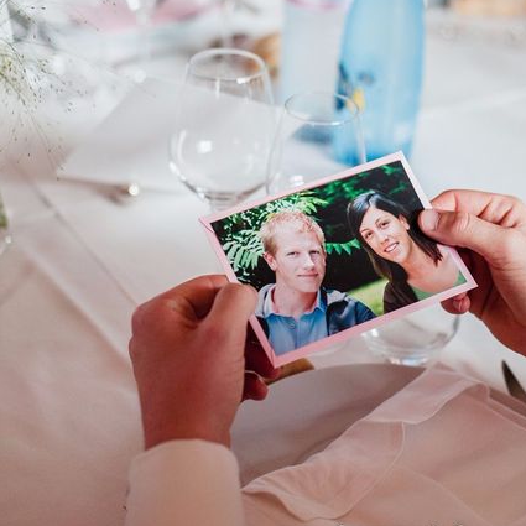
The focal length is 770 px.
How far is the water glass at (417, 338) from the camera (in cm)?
92.9
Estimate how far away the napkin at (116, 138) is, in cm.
113.6
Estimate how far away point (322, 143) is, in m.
0.848
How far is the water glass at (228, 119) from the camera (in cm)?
96.3
